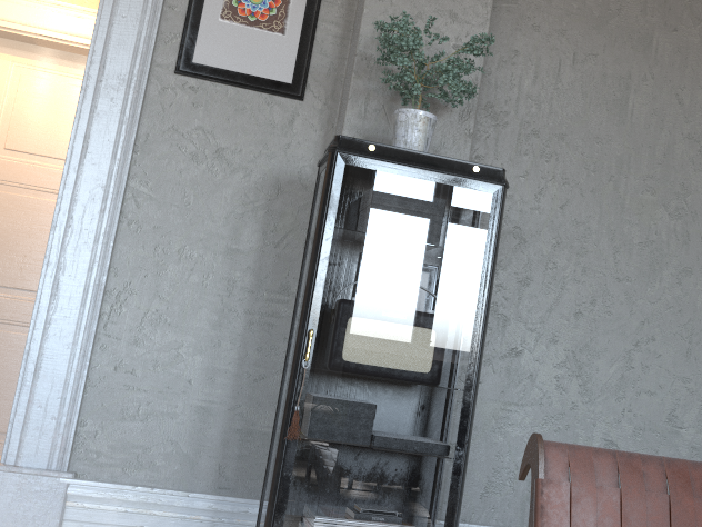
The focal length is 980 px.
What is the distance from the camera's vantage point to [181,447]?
11.3 feet

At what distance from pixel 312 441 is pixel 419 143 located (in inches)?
38.3

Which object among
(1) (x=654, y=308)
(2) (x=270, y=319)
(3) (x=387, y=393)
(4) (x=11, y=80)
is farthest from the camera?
(4) (x=11, y=80)

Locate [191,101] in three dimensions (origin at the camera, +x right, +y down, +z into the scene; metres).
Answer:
(-0.56, -0.57, 3.54)

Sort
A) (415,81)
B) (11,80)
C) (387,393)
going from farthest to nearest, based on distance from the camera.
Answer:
(11,80) > (415,81) > (387,393)

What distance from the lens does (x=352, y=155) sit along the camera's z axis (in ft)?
9.78

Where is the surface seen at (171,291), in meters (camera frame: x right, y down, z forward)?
(-0.61, 0.10, 3.49)

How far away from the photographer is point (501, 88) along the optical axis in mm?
3726

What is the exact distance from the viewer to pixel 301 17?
3617 mm

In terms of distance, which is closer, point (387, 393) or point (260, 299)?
point (387, 393)

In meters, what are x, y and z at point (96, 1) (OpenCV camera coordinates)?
(-1.33, -1.38, 5.31)

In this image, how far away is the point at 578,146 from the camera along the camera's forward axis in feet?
12.3

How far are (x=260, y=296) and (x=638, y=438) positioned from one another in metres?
1.53

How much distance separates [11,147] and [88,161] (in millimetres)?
2112

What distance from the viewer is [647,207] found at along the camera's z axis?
3.78 m

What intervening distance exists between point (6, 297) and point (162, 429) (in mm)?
2211

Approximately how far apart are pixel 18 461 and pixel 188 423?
1.77ft

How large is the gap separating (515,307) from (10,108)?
122 inches

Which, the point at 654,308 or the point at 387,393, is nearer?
the point at 387,393

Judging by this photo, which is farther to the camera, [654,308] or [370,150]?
[654,308]

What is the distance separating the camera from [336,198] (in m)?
2.96

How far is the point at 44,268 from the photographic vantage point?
3.44 meters

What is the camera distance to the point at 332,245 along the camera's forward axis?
116 inches
